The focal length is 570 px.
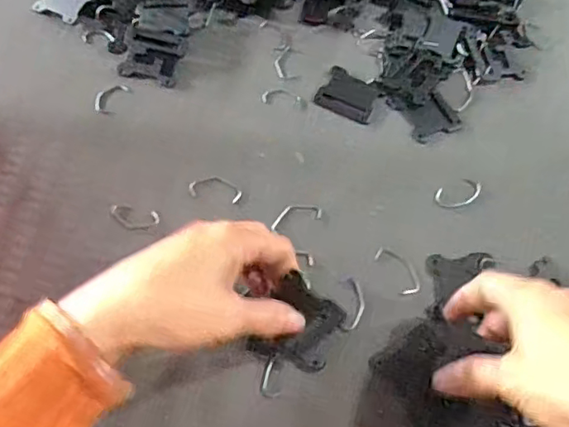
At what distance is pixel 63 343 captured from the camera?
0.770 feet

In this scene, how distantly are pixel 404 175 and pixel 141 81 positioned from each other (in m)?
0.223

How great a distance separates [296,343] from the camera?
0.352 m

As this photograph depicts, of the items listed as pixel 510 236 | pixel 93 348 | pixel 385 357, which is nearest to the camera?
pixel 93 348

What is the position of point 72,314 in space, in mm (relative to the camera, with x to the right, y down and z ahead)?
(-91, 44, 244)

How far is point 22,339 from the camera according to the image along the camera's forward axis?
0.240 metres

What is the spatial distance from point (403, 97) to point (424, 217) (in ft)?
0.372

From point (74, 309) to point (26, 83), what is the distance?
274 mm

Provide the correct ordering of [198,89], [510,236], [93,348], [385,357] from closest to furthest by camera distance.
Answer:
1. [93,348]
2. [385,357]
3. [510,236]
4. [198,89]

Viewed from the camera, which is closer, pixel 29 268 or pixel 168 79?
pixel 29 268

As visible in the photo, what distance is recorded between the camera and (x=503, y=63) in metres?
0.491

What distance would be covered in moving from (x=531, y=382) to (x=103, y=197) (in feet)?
0.983

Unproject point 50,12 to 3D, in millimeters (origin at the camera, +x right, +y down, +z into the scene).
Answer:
(-204, -175, 493)

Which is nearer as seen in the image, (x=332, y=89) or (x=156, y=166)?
(x=156, y=166)

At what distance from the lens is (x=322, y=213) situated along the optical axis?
406 mm

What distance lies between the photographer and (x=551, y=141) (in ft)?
1.501

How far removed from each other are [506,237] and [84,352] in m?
0.297

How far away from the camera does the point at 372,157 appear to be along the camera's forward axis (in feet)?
1.431

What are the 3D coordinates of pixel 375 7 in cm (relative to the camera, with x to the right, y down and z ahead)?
(8.1, -18.5, 50.8)

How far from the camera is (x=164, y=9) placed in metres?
0.484

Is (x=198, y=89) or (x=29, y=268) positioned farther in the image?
(x=198, y=89)

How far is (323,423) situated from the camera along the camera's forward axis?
33.4 cm

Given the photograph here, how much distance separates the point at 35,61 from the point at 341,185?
0.271 m
